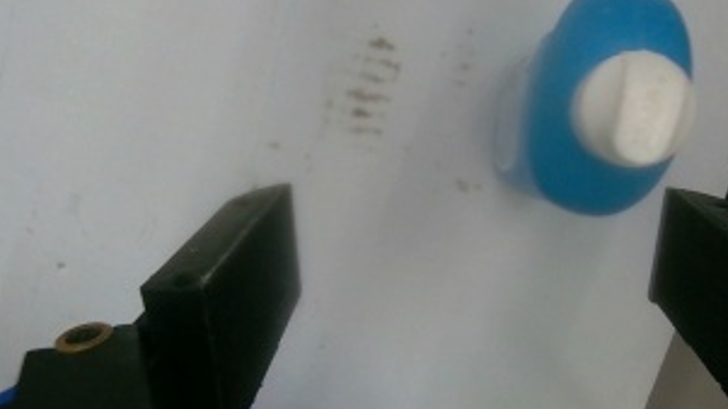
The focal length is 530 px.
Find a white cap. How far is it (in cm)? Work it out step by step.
Location: (634, 93)
Opposite edges: (583, 82), (685, 133)
Size in pixels = sqrt((685 - 583)^2 + (133 - 82)^2) = 114 px
Physical size: about 3.1 cm
Depth = focal length * physical size / size in pixels = 530 * 3.1 / 114 = 14.4 cm
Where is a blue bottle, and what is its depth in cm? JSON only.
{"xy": [596, 119], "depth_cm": 14.8}
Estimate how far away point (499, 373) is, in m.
0.354
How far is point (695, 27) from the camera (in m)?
0.326
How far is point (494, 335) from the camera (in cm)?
35.1
